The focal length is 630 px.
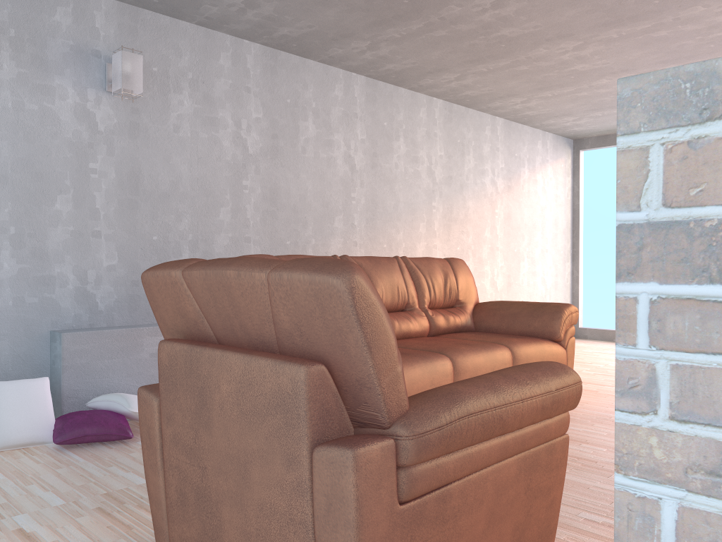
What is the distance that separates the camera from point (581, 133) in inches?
292

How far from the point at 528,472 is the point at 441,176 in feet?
14.9

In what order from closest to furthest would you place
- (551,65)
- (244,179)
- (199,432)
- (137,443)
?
1. (199,432)
2. (137,443)
3. (244,179)
4. (551,65)

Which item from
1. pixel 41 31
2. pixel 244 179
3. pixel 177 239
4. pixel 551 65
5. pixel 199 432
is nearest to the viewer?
pixel 199 432

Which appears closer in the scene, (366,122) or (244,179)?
(244,179)

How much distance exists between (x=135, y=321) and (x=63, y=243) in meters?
0.63

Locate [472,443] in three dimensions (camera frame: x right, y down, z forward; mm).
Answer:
(251, 390, 1415)

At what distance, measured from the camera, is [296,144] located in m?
4.69

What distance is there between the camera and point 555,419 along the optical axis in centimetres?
171

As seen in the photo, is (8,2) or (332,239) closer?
(8,2)

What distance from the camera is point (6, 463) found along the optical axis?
284 cm

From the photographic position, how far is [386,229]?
5.39 meters

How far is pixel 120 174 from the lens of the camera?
3742 millimetres

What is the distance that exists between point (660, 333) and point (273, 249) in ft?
13.6

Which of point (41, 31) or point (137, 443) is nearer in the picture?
point (137, 443)

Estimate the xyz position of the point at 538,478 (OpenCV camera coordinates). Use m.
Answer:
(0.48, 0.56, 1.69)

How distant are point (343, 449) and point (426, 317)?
2844 millimetres

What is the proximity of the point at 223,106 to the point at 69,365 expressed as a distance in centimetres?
195

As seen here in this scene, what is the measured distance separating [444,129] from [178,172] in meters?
2.86

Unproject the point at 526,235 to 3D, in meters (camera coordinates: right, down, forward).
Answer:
(1.86, -0.40, 7.02)

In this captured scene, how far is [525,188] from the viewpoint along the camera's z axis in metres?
7.00

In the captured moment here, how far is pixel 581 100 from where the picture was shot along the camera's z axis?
593 centimetres

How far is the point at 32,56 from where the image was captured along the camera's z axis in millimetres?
3393
